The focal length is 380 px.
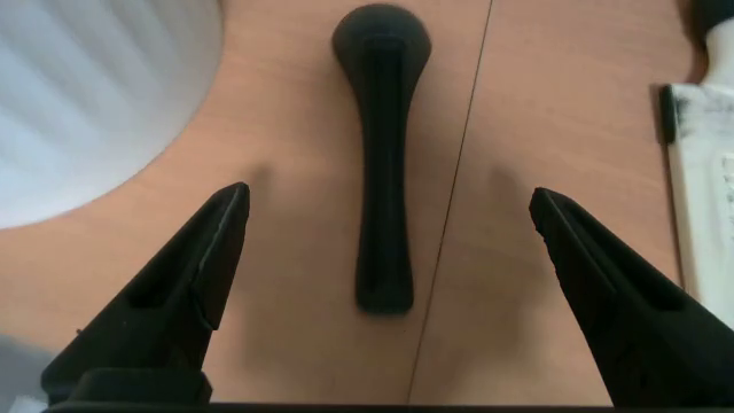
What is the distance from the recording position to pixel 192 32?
14.8 cm

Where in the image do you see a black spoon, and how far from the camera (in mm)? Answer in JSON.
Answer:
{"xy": [382, 172], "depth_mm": 151}

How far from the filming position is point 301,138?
16.4cm

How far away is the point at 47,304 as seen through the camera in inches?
5.31

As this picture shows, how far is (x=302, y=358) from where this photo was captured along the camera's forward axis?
132mm

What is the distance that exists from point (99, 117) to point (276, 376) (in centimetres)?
10.9

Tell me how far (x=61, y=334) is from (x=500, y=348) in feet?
0.522

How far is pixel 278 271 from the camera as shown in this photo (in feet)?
0.467

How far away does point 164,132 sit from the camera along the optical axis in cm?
15.4

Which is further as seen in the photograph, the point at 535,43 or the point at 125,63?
the point at 535,43

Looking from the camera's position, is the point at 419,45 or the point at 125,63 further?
the point at 419,45

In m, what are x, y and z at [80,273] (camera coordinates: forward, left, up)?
(0.139, 0.108, -0.025)

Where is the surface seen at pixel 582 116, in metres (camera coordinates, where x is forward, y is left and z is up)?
(0.179, -0.105, 0.044)

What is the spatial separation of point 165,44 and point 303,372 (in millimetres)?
130

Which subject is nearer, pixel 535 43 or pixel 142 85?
pixel 142 85

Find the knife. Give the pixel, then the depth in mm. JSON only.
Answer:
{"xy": [700, 184], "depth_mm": 151}

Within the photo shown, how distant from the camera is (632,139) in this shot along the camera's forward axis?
17.3 cm

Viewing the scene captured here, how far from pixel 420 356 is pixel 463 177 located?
76 millimetres

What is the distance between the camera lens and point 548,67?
0.189 m
